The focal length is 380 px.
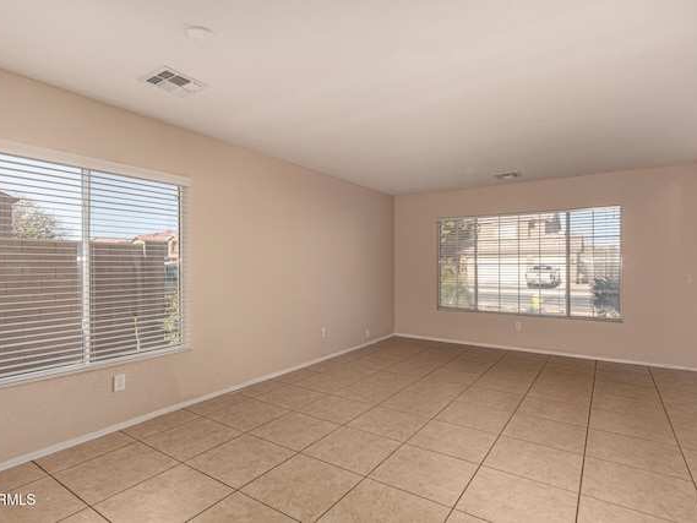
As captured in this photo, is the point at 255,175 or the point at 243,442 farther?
the point at 255,175

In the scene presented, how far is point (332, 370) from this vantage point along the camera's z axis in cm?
477

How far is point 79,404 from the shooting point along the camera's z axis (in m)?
2.79

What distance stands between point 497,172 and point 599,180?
4.68 ft

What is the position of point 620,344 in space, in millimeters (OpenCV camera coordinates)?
(3636, 1116, 5178)

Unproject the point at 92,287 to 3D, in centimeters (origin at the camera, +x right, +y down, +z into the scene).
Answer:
(-199, 20, 291)

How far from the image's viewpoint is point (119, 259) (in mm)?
3100

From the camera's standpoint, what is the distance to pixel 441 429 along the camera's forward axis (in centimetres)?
312

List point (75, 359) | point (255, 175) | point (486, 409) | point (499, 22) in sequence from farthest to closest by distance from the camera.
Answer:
point (255, 175) > point (486, 409) > point (75, 359) > point (499, 22)

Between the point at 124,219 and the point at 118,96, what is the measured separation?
960 mm

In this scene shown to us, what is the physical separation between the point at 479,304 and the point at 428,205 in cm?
189

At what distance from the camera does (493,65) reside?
2.43 meters

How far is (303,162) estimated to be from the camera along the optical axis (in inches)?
186

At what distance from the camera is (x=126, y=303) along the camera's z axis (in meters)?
3.15

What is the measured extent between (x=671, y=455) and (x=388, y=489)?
6.81 ft

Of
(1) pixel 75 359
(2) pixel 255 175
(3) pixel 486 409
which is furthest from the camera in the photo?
(2) pixel 255 175

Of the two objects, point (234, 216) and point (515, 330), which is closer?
point (234, 216)

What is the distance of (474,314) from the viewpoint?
20.5 feet

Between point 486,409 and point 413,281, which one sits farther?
point 413,281

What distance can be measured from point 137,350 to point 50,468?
965 millimetres

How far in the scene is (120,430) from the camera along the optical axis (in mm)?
3006

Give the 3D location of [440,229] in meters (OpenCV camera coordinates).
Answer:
(1.58, -0.55, 6.60)

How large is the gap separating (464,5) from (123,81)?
2.25 metres
